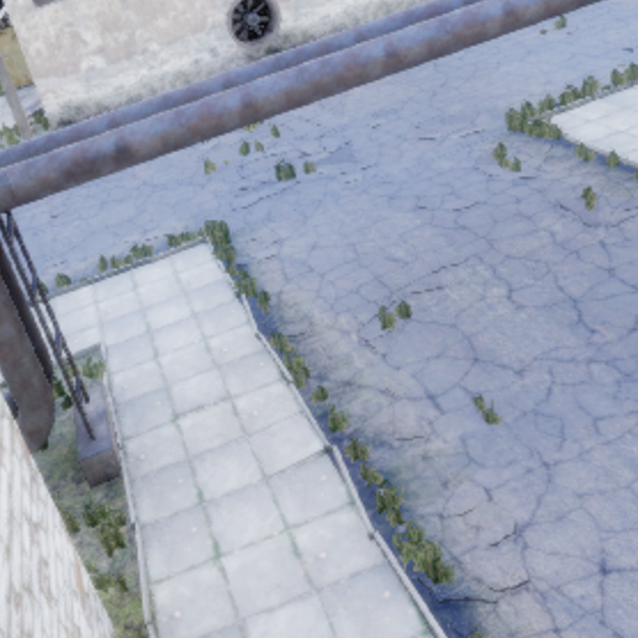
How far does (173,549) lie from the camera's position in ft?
35.5

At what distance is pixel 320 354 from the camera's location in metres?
13.8

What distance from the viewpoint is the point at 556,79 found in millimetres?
22103

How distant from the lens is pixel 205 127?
389 inches

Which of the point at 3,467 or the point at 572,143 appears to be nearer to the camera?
the point at 3,467

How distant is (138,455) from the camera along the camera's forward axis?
12.5m

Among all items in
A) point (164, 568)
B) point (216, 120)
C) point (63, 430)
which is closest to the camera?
point (216, 120)

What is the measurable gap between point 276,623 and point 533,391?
5.13 meters

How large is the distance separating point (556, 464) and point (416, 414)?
79.7 inches

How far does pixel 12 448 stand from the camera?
737 cm

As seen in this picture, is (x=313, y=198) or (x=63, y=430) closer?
(x=63, y=430)

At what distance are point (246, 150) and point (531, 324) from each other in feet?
38.9

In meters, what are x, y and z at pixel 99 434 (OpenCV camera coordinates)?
(-3.62, 1.85, 12.09)

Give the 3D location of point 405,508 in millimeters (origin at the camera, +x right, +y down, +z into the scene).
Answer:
(1017, 2396, 10813)

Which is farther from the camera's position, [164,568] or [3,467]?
[164,568]

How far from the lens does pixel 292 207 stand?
18790 mm

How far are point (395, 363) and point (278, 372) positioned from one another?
2.02m

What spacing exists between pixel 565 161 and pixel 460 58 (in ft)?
30.9

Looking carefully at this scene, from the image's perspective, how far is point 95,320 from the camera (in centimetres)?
1619

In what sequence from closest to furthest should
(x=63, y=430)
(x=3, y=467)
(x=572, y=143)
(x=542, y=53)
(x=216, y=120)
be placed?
(x=3, y=467) → (x=216, y=120) → (x=63, y=430) → (x=572, y=143) → (x=542, y=53)

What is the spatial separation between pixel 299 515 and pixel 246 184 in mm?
11703

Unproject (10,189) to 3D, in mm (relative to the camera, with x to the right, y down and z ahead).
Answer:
(-4179, -1727, 9275)

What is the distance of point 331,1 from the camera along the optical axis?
28942 millimetres
